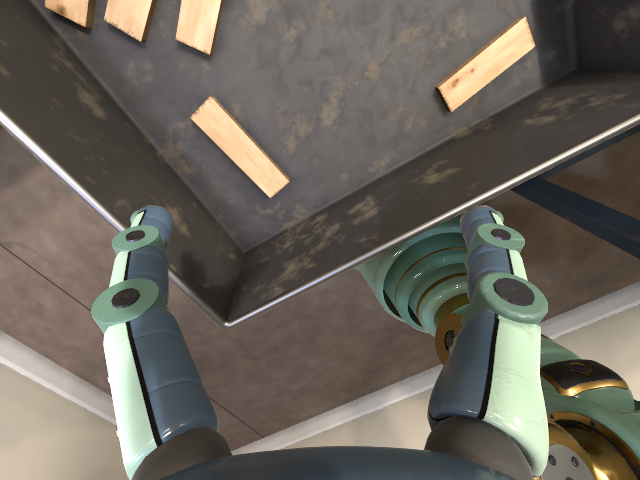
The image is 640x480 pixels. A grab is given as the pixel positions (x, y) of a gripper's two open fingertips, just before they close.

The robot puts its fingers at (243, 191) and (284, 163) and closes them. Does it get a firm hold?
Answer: No

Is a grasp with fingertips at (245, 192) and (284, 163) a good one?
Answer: No

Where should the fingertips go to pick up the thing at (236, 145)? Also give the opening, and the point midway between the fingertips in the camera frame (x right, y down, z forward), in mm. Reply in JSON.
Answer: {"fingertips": [[229, 163], [259, 135]], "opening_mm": 67, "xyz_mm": [-122, -146, 478]}

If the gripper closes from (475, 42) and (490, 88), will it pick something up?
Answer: Yes

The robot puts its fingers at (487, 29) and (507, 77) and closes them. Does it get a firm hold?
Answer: Yes

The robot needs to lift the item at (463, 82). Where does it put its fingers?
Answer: [[472, 46], [490, 86]]

